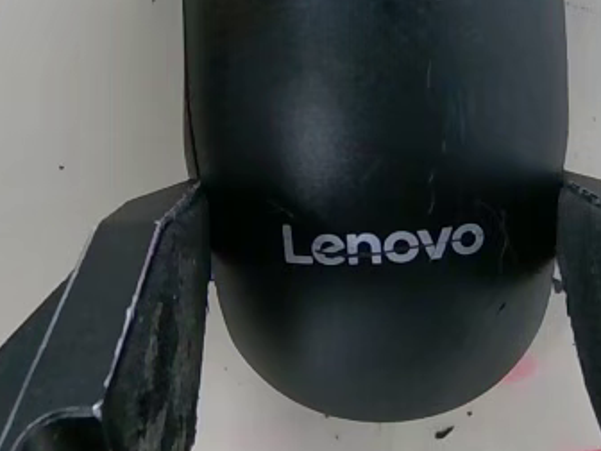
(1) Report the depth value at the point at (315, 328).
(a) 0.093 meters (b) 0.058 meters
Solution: a
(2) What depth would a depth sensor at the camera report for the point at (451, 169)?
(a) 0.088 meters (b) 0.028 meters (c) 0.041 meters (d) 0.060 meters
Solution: a
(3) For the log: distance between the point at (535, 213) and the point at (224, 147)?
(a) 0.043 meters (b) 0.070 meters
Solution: a
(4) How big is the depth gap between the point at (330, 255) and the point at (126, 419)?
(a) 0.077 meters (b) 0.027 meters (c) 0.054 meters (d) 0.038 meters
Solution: b
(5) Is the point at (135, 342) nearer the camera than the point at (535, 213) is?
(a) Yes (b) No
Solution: a
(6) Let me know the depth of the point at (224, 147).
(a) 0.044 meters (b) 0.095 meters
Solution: b
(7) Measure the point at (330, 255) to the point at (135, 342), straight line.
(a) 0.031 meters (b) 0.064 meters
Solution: a
